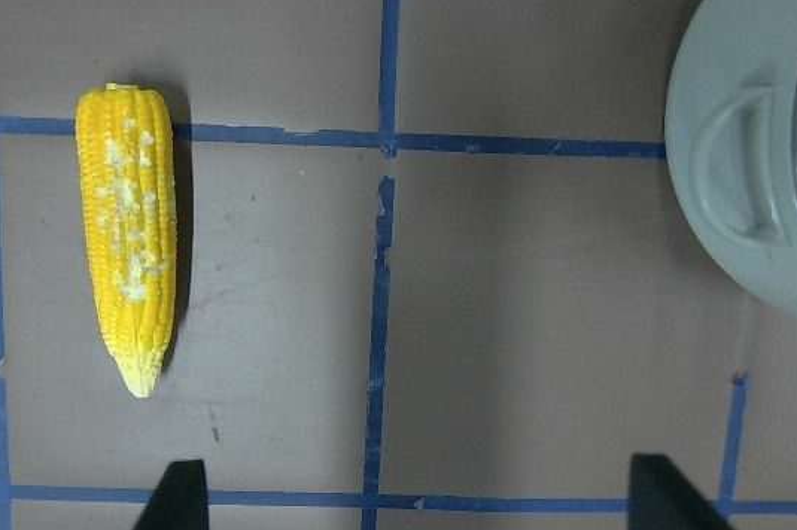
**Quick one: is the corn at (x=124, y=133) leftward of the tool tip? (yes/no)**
yes

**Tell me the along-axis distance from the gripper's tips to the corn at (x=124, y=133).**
21.8 centimetres

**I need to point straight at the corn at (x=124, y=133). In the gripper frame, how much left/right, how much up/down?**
left 13.9 centimetres; up 8.3 centimetres

